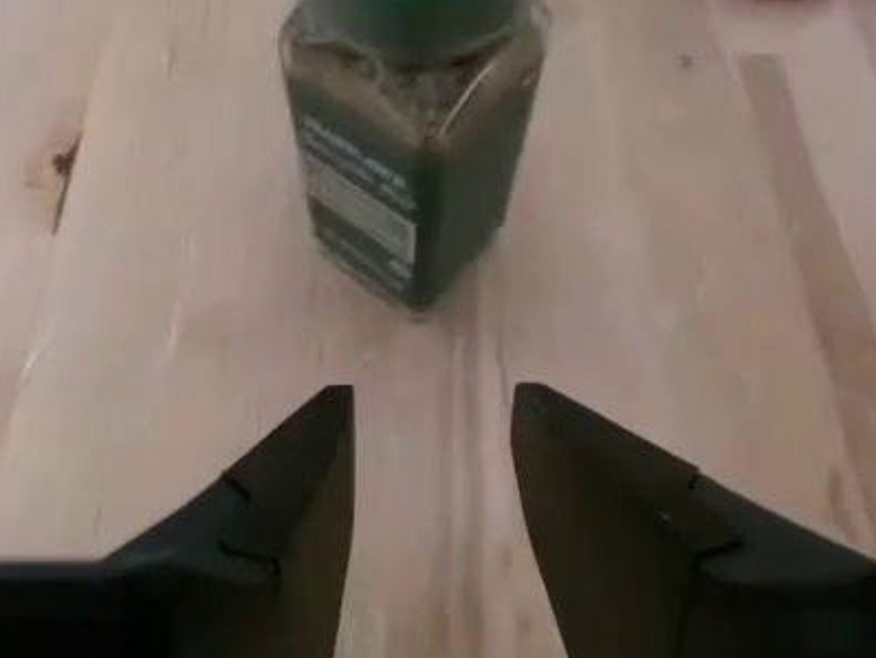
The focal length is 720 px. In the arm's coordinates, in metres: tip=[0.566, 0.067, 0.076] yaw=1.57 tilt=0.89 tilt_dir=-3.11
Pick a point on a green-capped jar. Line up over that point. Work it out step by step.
Green-capped jar: pixel (417, 95)
Spot straight below the gripper: (424, 539)
Error right in the picture ≈ -0.001 m
Error up in the picture ≈ 0.058 m
Picture right, in the arm's axes = (cos(yaw), sin(yaw)) = (cos(1.57), sin(1.57)) = (0.001, 1.000)
Picture up, in the arm's axes = (-sin(yaw), cos(yaw)) = (-1.000, 0.001)
Move = error right · picture right + error up · picture up = -0.001 · (0.001, 1.000) + 0.058 · (-1.000, 0.001) = (-0.058, -0.001) m
Goal = tip + move = (0.566, 0.067) + (-0.058, -0.001) = (0.508, 0.066) m
Length of the move = √((-0.058)² + (-0.001)²) = 0.058 m
Lined up already (within 0.02 m)? 0.058 ≥ 0.02, so no
